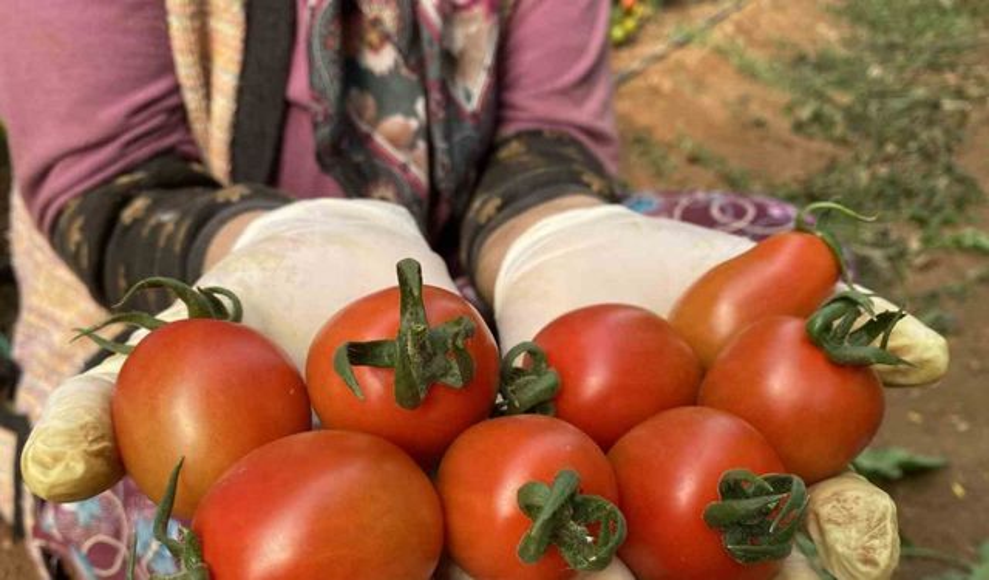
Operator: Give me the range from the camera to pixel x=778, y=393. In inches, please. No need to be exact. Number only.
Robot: 21
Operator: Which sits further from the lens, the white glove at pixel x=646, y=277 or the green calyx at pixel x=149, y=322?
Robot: white glove
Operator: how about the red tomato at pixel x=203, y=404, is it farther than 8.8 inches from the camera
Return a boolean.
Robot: true
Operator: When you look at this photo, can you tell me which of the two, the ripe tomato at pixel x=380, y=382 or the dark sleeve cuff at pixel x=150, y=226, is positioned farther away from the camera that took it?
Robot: dark sleeve cuff
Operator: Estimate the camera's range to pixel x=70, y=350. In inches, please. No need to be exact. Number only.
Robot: 31
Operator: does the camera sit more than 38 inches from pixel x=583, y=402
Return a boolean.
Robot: false
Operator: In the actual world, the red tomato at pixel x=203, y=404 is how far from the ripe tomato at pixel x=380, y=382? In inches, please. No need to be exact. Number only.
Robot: 2
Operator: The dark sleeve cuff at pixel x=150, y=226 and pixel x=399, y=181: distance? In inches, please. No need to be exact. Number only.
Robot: 5
